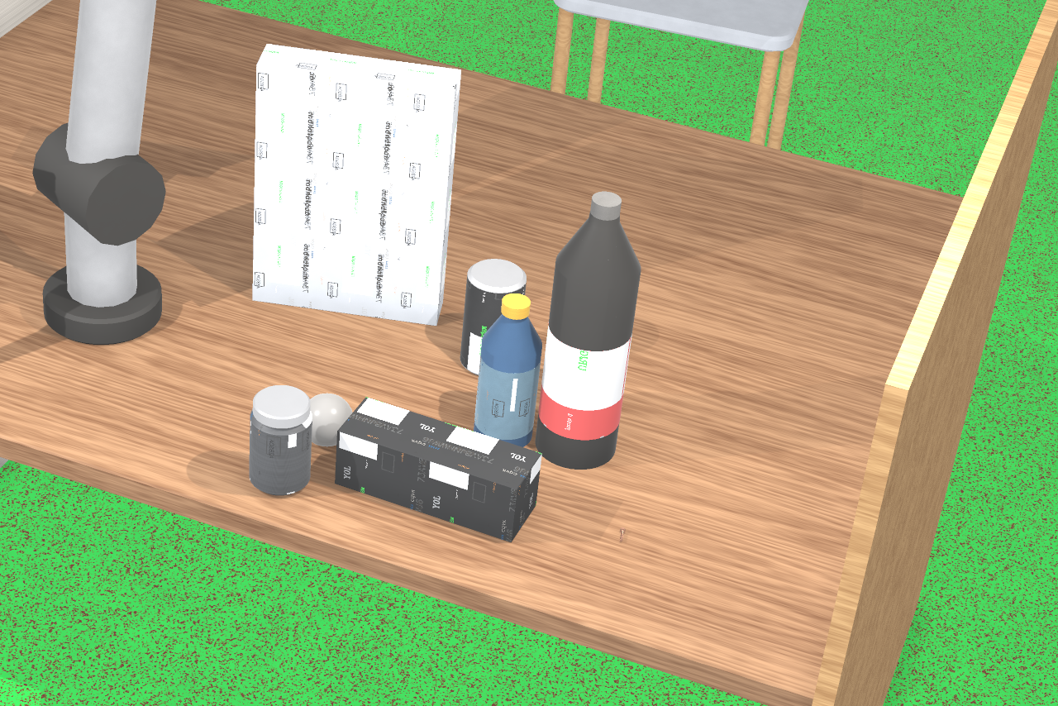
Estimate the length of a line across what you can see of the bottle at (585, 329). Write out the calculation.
Real size ≈ 8.7 cm
Edge pixels: (548, 325), (631, 335)
Apparent size = √((631 - 548)² + (335 - 325)²) = 84 px
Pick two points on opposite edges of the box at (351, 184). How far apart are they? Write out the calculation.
Real size ≈ 22.1 cm
Edge pixels: (255, 177), (450, 192)
Apparent size = √((450 - 255)² + (192 - 177)²) = 196 px
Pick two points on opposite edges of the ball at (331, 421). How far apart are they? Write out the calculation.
Real size ≈ 5.5 cm
Edge pixels: (331, 393), (331, 446)
Apparent size = 446 - 393 = 53 px
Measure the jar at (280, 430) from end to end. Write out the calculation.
Real size ≈ 11.4 cm
Edge pixels: (279, 495), (281, 385)
Apparent size = √((281 - 279)² + (495 - 385)²) = 110 px
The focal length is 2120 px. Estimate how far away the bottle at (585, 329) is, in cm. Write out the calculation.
Distance = focal length × real size / apparent size = 2120 × 8.7 / 84 = 219.6 cm
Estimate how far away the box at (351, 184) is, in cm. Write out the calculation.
Distance = focal length × real size / apparent size = 2120 × 22.1 / 196 = 239.0 cm
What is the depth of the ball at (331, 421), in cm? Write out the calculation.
Distance = focal length × real size / apparent size = 2120 × 5.5 / 53 = 220.0 cm
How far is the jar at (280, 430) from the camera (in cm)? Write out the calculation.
Distance = focal length × real size / apparent size = 2120 × 11.4 / 110 = 219.7 cm
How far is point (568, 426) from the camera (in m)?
2.24
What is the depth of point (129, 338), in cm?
238.4
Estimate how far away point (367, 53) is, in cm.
301.2
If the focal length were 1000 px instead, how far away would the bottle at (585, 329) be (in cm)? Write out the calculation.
Distance = focal length × real size / apparent size = 1000 × 8.7 / 84 = 103.6 cm
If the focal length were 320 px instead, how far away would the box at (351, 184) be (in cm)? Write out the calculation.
Distance = focal length × real size / apparent size = 320 × 22.1 / 196 = 36.1 cm
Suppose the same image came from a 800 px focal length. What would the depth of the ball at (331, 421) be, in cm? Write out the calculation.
Distance = focal length × real size / apparent size = 800 × 5.5 / 53 = 83.0 cm
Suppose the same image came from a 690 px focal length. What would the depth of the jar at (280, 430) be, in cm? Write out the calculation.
Distance = focal length × real size / apparent size = 690 × 11.4 / 110 = 71.5 cm
